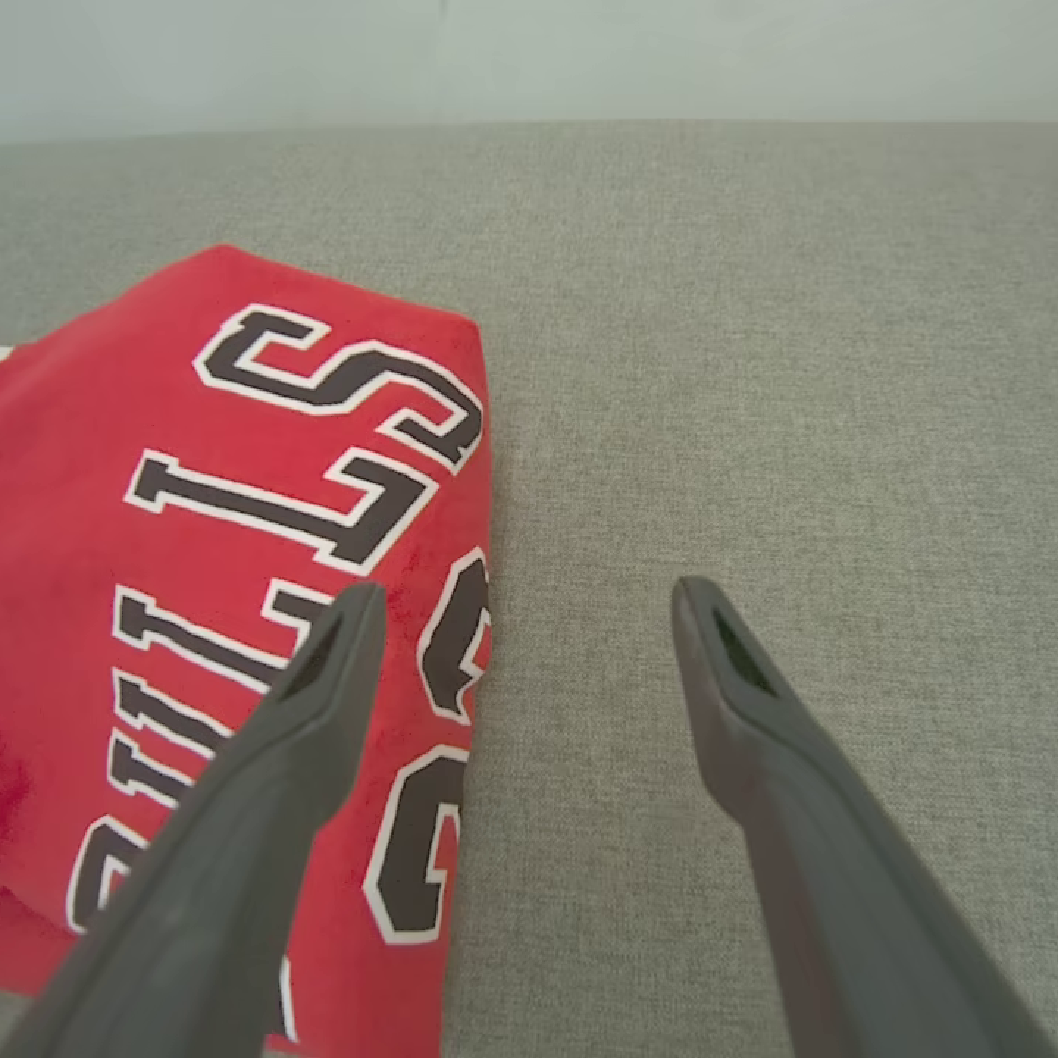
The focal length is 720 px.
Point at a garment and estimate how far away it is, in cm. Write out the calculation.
Location: (93, 512)
Endpoints: (30, 991), (150, 279)
Size in pixels = √((150 - 30)² + (991 - 279)²) = 722 px
Actual size ≈ 17.2 cm
Distance from the camera = focal length × actual size / size in pixels = 720 × 17.2 / 722 = 17.2 cm
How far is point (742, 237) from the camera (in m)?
0.281
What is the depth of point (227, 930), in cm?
6.2
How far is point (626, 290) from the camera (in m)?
0.266
